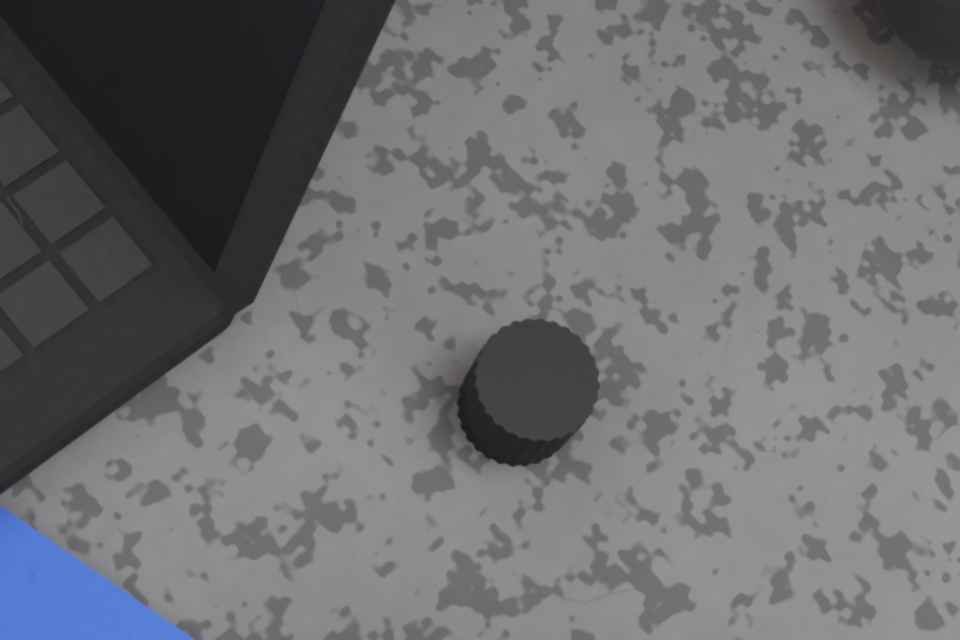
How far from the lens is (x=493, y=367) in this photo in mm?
375

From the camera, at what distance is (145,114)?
35.9 cm

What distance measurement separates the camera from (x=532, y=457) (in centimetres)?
38.8

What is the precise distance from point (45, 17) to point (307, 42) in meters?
0.10

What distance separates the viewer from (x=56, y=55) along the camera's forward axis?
377mm

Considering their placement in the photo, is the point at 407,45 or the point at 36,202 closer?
the point at 36,202

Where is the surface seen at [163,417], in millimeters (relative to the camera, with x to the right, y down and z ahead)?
(-79, 24, 387)

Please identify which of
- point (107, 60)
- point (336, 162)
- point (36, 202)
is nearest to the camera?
point (107, 60)

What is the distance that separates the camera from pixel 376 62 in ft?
1.40

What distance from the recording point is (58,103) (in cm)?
39.2

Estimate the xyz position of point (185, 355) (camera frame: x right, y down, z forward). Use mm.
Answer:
(-73, 9, 385)

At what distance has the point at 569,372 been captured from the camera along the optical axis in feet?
1.24

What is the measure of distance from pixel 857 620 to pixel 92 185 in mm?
224

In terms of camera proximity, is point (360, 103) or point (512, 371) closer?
point (512, 371)

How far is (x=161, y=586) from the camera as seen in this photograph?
374mm

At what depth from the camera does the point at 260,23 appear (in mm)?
304

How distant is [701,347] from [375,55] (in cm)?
12.0

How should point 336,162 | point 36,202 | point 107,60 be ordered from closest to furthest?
1. point 107,60
2. point 36,202
3. point 336,162

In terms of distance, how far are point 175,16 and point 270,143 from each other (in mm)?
33

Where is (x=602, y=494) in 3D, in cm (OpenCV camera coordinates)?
(3.2, 4.5, 40.0)

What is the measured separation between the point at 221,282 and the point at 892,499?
0.18m
